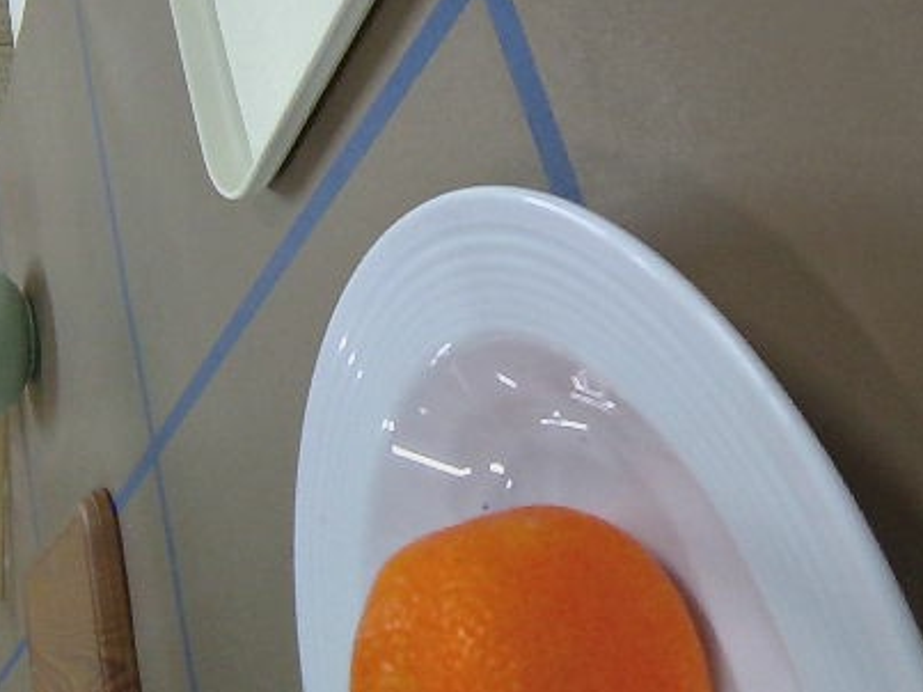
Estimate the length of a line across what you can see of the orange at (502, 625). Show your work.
Physical span ≈ 6.0 cm
Endpoints: (358, 625), (695, 625)
Span in the image = 695 − 358 = 337 px
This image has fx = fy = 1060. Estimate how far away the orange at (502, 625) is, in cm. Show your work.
Distance = focal length × physical span ÷ span in the image = 1060 × 6.0 ÷ 337 = 18.9 cm
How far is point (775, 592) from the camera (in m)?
0.152
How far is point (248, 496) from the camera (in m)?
0.436
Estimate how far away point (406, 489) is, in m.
0.261
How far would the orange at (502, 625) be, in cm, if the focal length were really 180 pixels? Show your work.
Distance = focal length × physical span ÷ span in the image = 180 × 6.0 ÷ 337 = 3.2 cm
